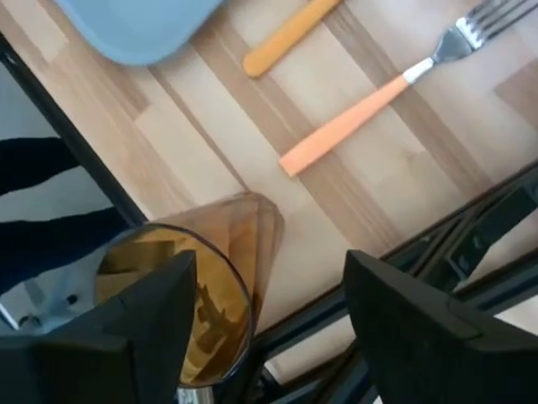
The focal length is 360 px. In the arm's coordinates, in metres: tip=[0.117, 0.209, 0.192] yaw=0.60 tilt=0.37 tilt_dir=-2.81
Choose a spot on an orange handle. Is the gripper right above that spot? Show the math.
Orange handle: pixel (324, 139)
Where the gripper would land: (337, 165)
Offset right in the picture ≈ -0.012 m
Offset up in the picture ≈ 0.022 m
Picture right, in the arm's axes = (cos(yaw), sin(yaw)) = (cos(0.60), sin(0.60)) = (0.825, 0.565)
Picture up, in the arm's axes = (-sin(yaw), cos(yaw)) = (-0.565, 0.825)
Move = offset right × picture right + offset up × picture up = -0.012 × (0.825, 0.565) + 0.022 × (-0.565, 0.825) = (-0.022, 0.011) m
Goal = tip + move = (0.117, 0.209) + (-0.022, 0.011) = (0.095, 0.220) m
Distance to move = √((-0.022)² + 0.011²) = 0.025 m
Lined up (within 0.02 m)? 0.025 ≥ 0.02, so no
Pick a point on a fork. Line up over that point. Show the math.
Fork: pixel (475, 28)
Where the gripper would land: (337, 165)
Offset right in the picture ≈ 0.085 m
Offset up in the picture ≈ 0.099 m
Picture right, in the arm's axes = (cos(yaw), sin(yaw)) = (cos(0.60), sin(0.60)) = (0.825, 0.565)
Picture up, in the arm's axes = (-sin(yaw), cos(yaw)) = (-0.565, 0.825)
Move = offset right × picture right + offset up × picture up = 0.085 × (0.825, 0.565) + 0.099 × (-0.565, 0.825) = (0.014, 0.130) m
Goal = tip + move = (0.117, 0.209) + (0.014, 0.130) = (0.131, 0.339) m
Distance to move = √(0.014² + 0.130²) = 0.131 m
Lined up before moving (within 0.02 m)? 0.131 ≥ 0.02, so no
